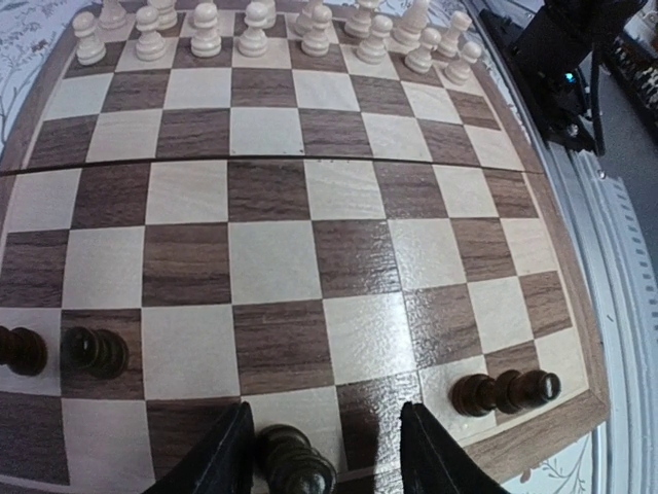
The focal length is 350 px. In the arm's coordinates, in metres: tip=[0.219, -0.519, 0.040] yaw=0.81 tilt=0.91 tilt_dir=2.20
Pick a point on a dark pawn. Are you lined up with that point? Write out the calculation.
Dark pawn: pixel (293, 467)
Going straight down, the gripper lands at: (320, 417)
Error right in the image ~ -0.012 m
Error up in the image ~ -0.012 m
Image right, in the arm's axes = (cos(yaw), sin(yaw)) = (cos(0.81), sin(0.81)) = (0.689, 0.724)
Image up, in the arm's axes = (-sin(yaw), cos(yaw)) = (-0.724, 0.689)
Move = error right * image right + error up * image up = -0.012 * (0.689, 0.724) + (-0.012) * (-0.724, 0.689) = (0.000, -0.017) m
Target = tip + move = (0.219, -0.519) + (0.000, -0.017) = (0.219, -0.536) m
Length of the move = sqrt(0.000**2 + (-0.017)**2) = 0.017 m
Lined up (within 0.02 m)? 0.017 < 0.02, so yes
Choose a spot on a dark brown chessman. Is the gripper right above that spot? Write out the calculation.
Dark brown chessman: pixel (478, 393)
Going straight down, the gripper lands at: (320, 417)
Error right in the image ~ 0.052 m
Error up in the image ~ 0.004 m
Image right, in the arm's axes = (cos(yaw), sin(yaw)) = (cos(0.81), sin(0.81)) = (0.689, 0.724)
Image up, in the arm's axes = (-sin(yaw), cos(yaw)) = (-0.724, 0.689)
Move = error right * image right + error up * image up = 0.052 * (0.689, 0.724) + 0.004 * (-0.724, 0.689) = (0.033, 0.040) m
Target = tip + move = (0.219, -0.519) + (0.033, 0.040) = (0.252, -0.479) m
Length of the move = sqrt(0.033**2 + 0.040**2) = 0.052 m
Lined up (within 0.02 m)? 0.052 >= 0.02, so no
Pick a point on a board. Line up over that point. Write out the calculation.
Board: pixel (316, 241)
Going straight down, the gripper lands at: (320, 417)
Error right in the image ~ -0.002 m
Error up in the image ~ 0.060 m
Image right, in the arm's axes = (cos(yaw), sin(yaw)) = (cos(0.81), sin(0.81)) = (0.689, 0.724)
Image up, in the arm's axes = (-sin(yaw), cos(yaw)) = (-0.724, 0.689)
Move = error right * image right + error up * image up = -0.002 * (0.689, 0.724) + 0.060 * (-0.724, 0.689) = (-0.045, 0.040) m
Target = tip + move = (0.219, -0.519) + (-0.045, 0.040) = (0.174, -0.479) m
Length of the move = sqrt((-0.045)**2 + 0.040**2) = 0.060 m
Lined up before the move (within 0.02 m)? 0.060 >= 0.02, so no
